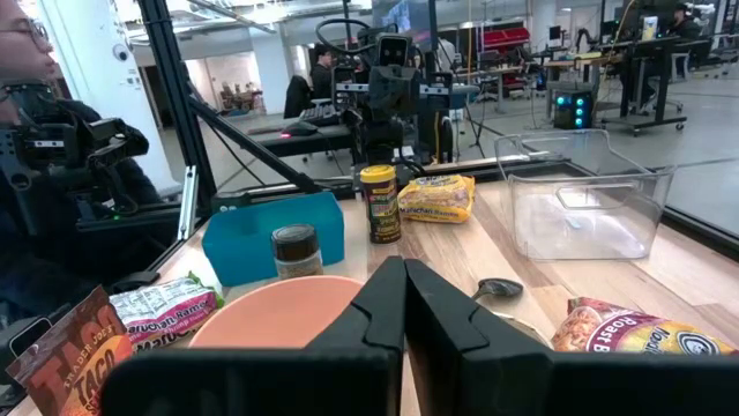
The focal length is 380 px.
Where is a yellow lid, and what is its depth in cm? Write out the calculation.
Pixel: (378, 173)
Edges: (360, 174), (395, 174)
Size in pixels = 395 − 360 = 35 px
True size ≈ 4.8 cm
Distance = focal length × true size / size in pixels = 380 × 4.8 / 35 = 52.1 cm
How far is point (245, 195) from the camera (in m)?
0.764
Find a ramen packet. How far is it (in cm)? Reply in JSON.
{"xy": [604, 328], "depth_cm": 26.5}
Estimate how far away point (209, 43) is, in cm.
370.9
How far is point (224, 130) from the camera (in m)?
0.721
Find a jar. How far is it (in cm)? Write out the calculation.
Pixel: (296, 250)
Edges: (274, 253), (319, 248)
Size in pixels = √((319 − 274)² + (253 − 248)²) = 45 px
True size ≈ 4.2 cm
Distance = focal length × true size / size in pixels = 380 × 4.2 / 45 = 35.5 cm
